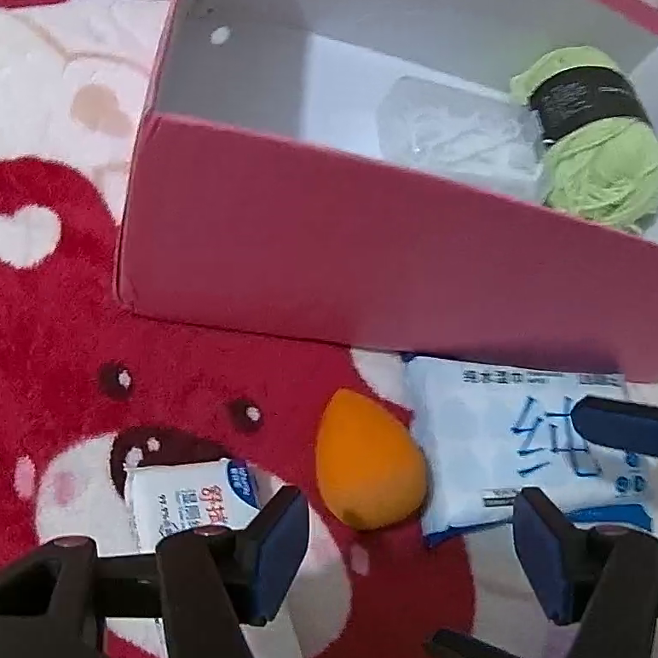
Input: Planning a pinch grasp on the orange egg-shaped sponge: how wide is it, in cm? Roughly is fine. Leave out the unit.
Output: 4
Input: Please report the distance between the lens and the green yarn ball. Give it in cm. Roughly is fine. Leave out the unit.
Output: 32
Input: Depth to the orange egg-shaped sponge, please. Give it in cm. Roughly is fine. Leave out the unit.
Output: 23
